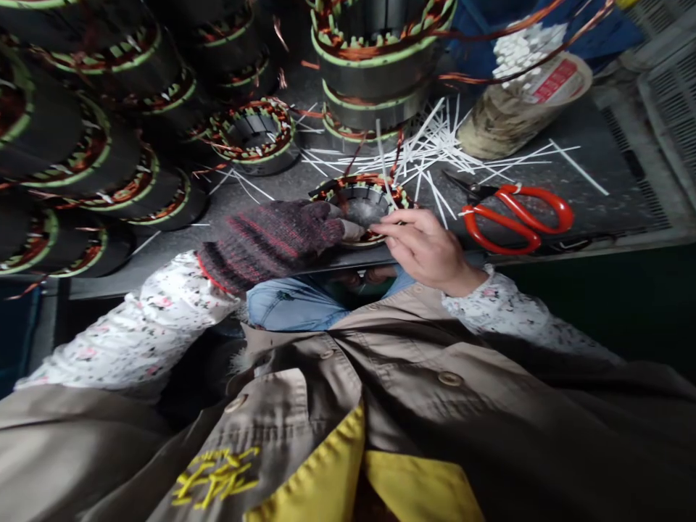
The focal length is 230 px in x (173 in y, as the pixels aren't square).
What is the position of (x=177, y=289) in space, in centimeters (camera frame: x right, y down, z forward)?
(-13.2, 2.9, 16.3)

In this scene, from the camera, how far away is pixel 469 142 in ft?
1.02

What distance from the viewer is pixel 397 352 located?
26.0 cm

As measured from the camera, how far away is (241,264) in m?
0.17

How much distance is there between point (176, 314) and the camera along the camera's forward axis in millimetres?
170

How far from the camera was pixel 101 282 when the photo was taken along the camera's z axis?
30.5cm

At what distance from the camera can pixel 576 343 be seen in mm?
245

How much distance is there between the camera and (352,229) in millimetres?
203

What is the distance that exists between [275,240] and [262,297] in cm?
34.2

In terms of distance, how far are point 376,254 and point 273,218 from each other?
0.554ft

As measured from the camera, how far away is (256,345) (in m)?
0.46

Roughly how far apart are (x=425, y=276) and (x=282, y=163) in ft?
0.90

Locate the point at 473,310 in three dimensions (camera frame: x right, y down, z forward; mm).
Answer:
(130, 70, 253)

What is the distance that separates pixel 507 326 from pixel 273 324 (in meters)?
0.38

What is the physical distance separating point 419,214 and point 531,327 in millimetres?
189

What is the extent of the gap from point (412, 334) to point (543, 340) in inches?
6.21

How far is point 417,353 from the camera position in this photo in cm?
24.7

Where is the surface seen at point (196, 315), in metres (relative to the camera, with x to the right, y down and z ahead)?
(-0.127, 0.060, 0.178)
